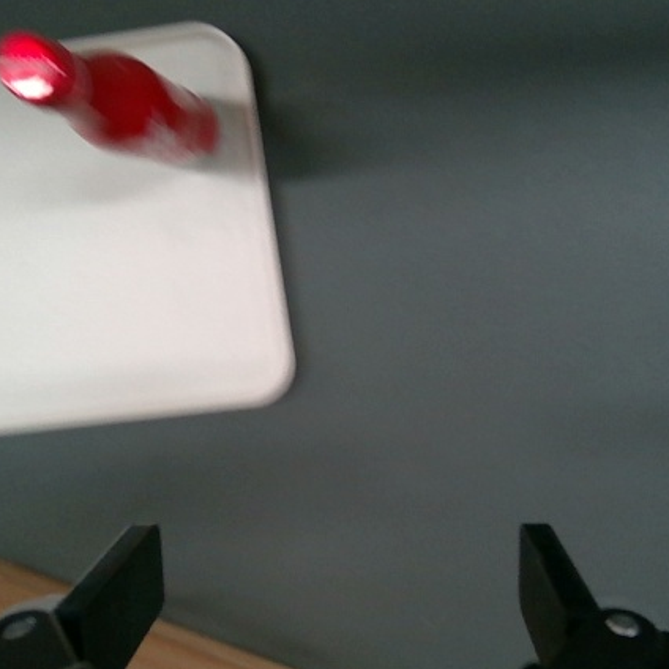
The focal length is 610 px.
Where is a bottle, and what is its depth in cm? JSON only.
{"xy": [114, 98], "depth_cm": 27.9}
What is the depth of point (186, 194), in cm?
43.1
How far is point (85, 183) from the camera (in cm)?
43.1
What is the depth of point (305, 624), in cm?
49.5
